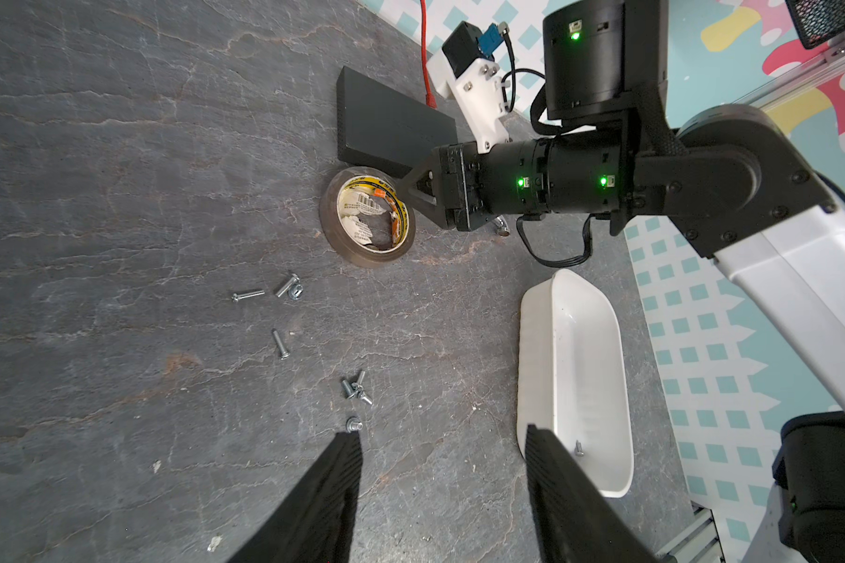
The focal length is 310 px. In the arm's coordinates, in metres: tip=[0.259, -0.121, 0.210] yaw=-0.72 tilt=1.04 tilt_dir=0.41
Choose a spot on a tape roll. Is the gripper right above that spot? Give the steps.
Tape roll: at (357, 184)
Where the gripper would land: (288, 434)
Offset right in the picture ≈ 0.024 m
Offset up in the picture ≈ 0.220 m
Picture right, in the arm's axes = (cos(yaw), sin(yaw)) = (cos(-0.72), sin(-0.72)) = (0.752, -0.659)
Picture up, in the arm's axes = (-sin(yaw), cos(yaw)) = (0.659, 0.752)
Move = offset right × picture right + offset up × picture up = 0.024 × (0.752, -0.659) + 0.220 × (0.659, 0.752) = (0.163, 0.150) m
Target = tip + move = (0.259, -0.121) + (0.163, 0.150) = (0.422, 0.029) m
Length of the move = √(0.163² + 0.150²) = 0.222 m
Lined up (within 0.02 m)? 0.222 ≥ 0.02, so no
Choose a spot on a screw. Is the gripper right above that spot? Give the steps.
Screw: at (282, 350)
Where the gripper would land: (288, 434)
Offset right in the picture ≈ -0.015 m
Offset up in the picture ≈ 0.057 m
Picture right, in the arm's axes = (cos(yaw), sin(yaw)) = (cos(-0.72), sin(-0.72)) = (0.752, -0.659)
Picture up, in the arm's axes = (-sin(yaw), cos(yaw)) = (0.659, 0.752)
Move = offset right × picture right + offset up × picture up = -0.015 × (0.752, -0.659) + 0.057 × (0.659, 0.752) = (0.026, 0.053) m
Target = tip + move = (0.259, -0.121) + (0.026, 0.053) = (0.285, -0.068) m
Length of the move = √(0.026² + 0.053²) = 0.059 m
Lined up (within 0.02 m)? 0.059 ≥ 0.02, so no
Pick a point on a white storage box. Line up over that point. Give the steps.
White storage box: at (573, 399)
Where the gripper would land: (288, 434)
Offset right in the picture ≈ 0.381 m
Offset up in the picture ≈ 0.035 m
Picture right, in the arm's axes = (cos(yaw), sin(yaw)) = (cos(-0.72), sin(-0.72)) = (0.752, -0.659)
Picture up, in the arm's axes = (-sin(yaw), cos(yaw)) = (0.659, 0.752)
Move = offset right × picture right + offset up × picture up = 0.381 × (0.752, -0.659) + 0.035 × (0.659, 0.752) = (0.310, -0.225) m
Target = tip + move = (0.259, -0.121) + (0.310, -0.225) = (0.569, -0.346) m
Length of the move = √(0.310² + (-0.225)²) = 0.383 m
Lined up already (within 0.02 m)? 0.383 ≥ 0.02, so no
